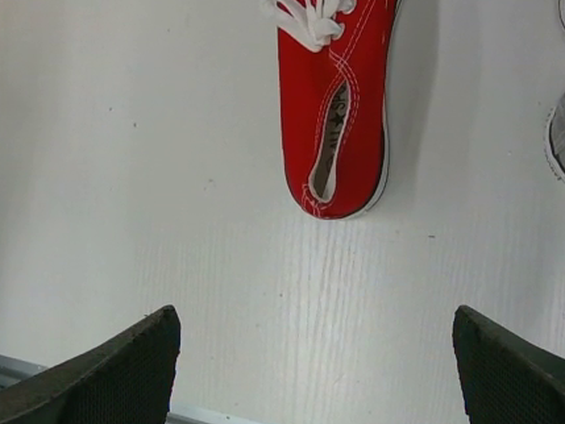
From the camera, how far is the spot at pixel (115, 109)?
42.3 cm.

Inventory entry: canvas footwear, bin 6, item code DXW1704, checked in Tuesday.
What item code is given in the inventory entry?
DXW1704

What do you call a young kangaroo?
A joey

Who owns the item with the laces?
The photo can't tell me that.

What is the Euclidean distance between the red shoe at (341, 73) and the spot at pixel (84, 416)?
22.7 cm.

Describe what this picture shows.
A red shoe with white laces lies on a pale, marked surface, with two dark gripper fingers at the bottom and part of another object at the right edge.

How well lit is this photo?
The lighting is fairly soft and even, bright enough to see things clearly.

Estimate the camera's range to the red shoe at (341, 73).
27.7 cm.

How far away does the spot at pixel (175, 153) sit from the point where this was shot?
39.5 cm.

